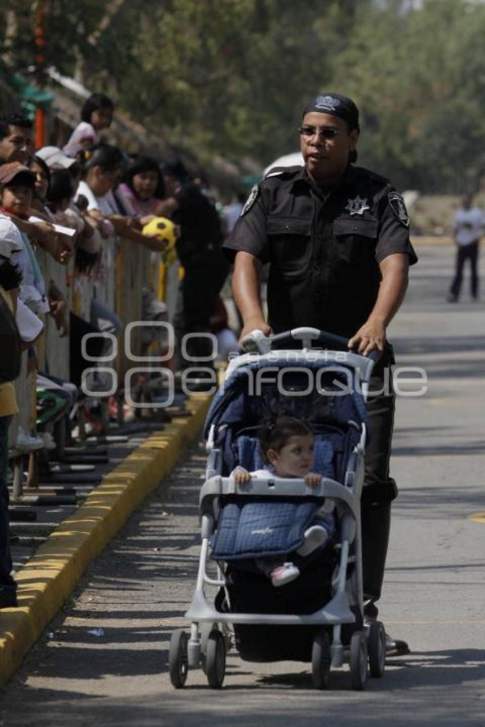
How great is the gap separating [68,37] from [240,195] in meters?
19.1

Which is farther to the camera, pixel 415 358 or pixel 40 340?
pixel 415 358

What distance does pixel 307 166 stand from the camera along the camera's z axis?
47.2 ft

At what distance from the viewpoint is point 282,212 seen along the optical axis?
1447cm

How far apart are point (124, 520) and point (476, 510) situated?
2281 millimetres

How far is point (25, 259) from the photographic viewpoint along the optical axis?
18.7 metres

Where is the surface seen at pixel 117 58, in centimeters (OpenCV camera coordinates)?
(-139, -339, 4334)

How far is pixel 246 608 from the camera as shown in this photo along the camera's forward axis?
1327cm

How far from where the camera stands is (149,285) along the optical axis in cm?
3119

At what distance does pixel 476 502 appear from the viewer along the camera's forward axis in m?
22.9

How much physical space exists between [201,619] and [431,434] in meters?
16.9

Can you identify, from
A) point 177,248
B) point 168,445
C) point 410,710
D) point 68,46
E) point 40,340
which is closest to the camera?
point 410,710

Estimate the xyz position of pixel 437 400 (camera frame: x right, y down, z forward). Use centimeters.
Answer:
(174, 33, 3481)

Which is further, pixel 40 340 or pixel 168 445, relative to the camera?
pixel 168 445

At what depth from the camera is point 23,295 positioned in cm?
1878

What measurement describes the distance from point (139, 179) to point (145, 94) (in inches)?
1868

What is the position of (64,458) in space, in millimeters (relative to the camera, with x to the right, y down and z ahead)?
(-1103, 586, 24125)

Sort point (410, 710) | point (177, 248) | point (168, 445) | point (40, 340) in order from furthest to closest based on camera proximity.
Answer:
point (177, 248), point (168, 445), point (40, 340), point (410, 710)

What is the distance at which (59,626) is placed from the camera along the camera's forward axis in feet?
51.4

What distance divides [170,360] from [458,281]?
33.3 m

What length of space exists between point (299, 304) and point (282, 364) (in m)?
0.90

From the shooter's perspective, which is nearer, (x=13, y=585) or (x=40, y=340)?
(x=13, y=585)

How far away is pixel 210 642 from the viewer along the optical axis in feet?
43.1
